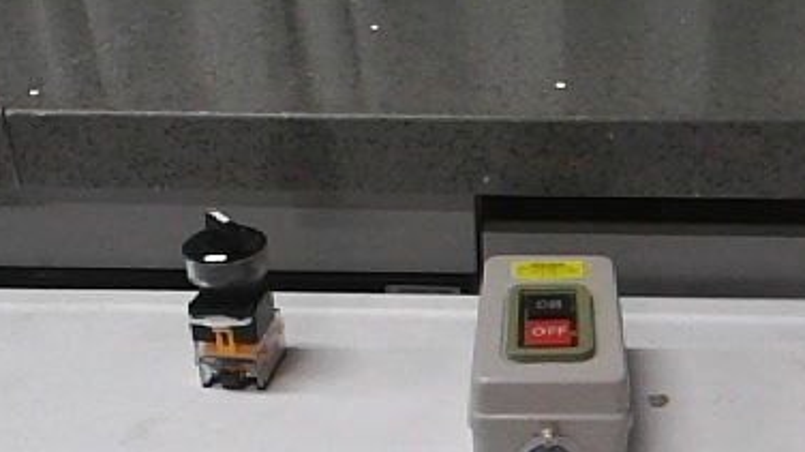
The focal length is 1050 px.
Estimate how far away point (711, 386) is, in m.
0.45
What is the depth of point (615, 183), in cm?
48.4
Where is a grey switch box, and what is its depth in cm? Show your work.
Location: (549, 414)
Edges: (474, 371), (626, 371)
Apparent size = 626 - 474 = 152 px
Real size ≈ 5.4 cm
Distance from the camera = focal length × real size / apparent size = 1050 × 5.4 / 152 = 37.3 cm
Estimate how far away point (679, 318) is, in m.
0.50
